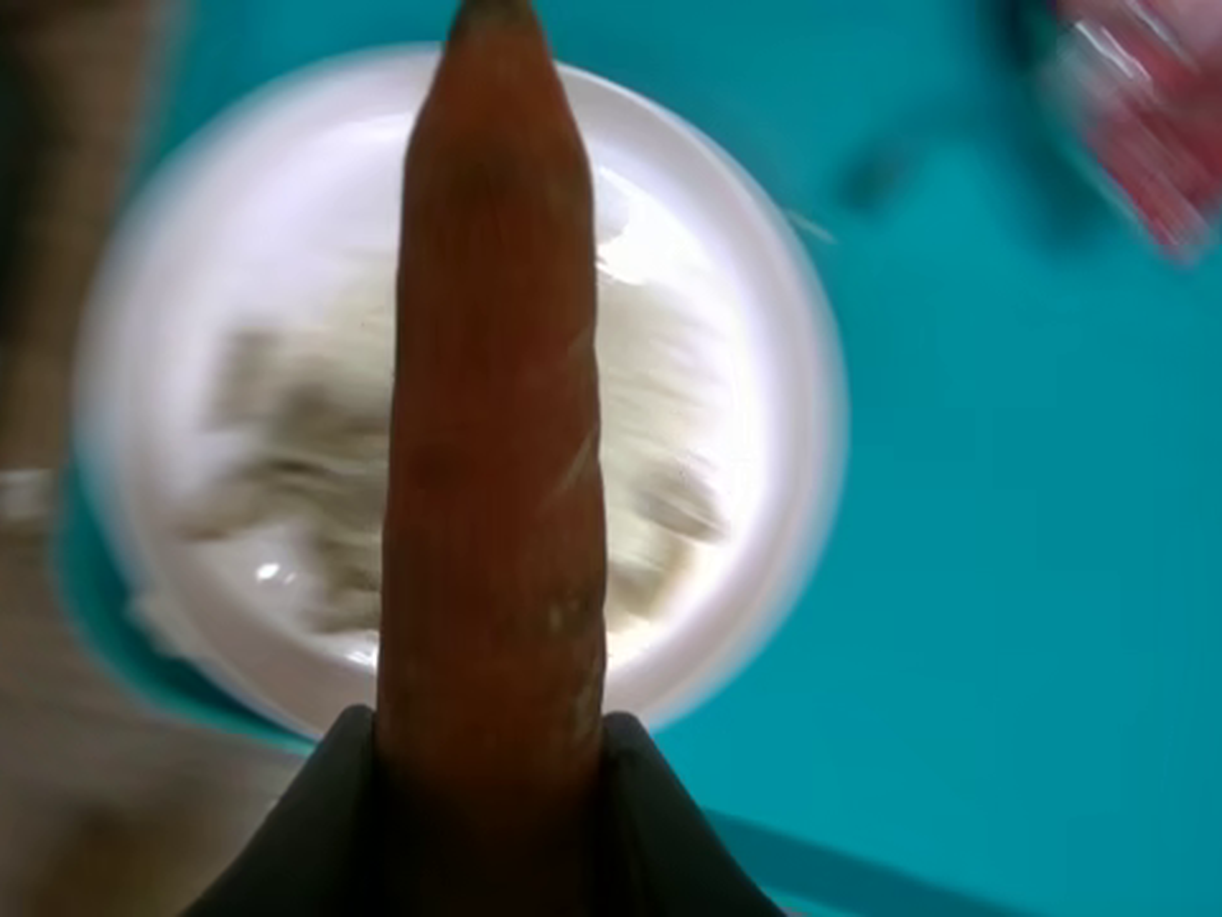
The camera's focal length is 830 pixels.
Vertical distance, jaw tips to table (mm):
141
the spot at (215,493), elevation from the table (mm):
18
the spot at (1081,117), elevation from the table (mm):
28
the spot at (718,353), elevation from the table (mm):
15
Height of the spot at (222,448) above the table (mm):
17
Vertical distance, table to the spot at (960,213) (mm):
0
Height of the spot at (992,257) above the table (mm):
0
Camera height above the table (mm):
224
